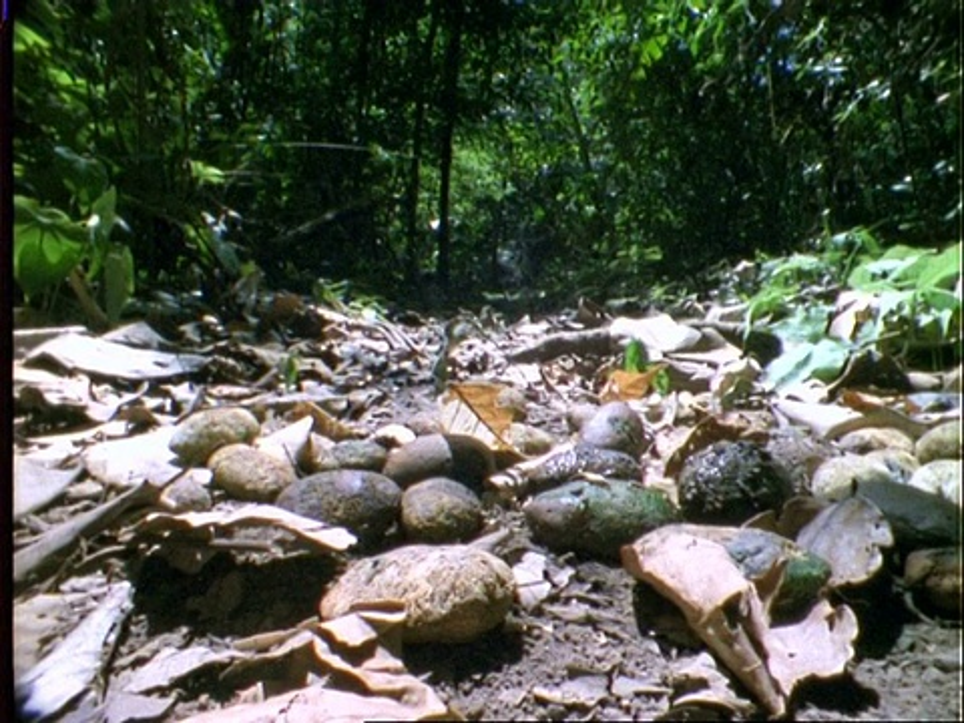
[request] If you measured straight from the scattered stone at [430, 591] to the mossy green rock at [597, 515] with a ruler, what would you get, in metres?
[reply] It comes to 0.097 m.
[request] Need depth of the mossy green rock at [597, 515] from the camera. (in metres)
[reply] It's 0.944 m away.
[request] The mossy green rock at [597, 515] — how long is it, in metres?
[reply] Estimated 0.075 m.
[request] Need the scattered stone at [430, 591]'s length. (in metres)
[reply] It measures roughly 0.093 m.
